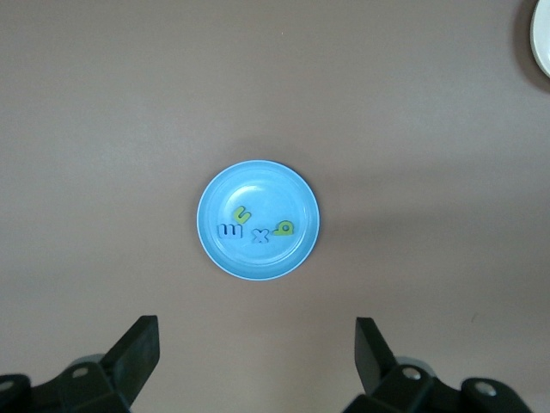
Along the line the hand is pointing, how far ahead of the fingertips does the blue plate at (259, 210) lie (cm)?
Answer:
~40.0 centimetres
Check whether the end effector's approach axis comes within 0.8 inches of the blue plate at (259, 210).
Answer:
no
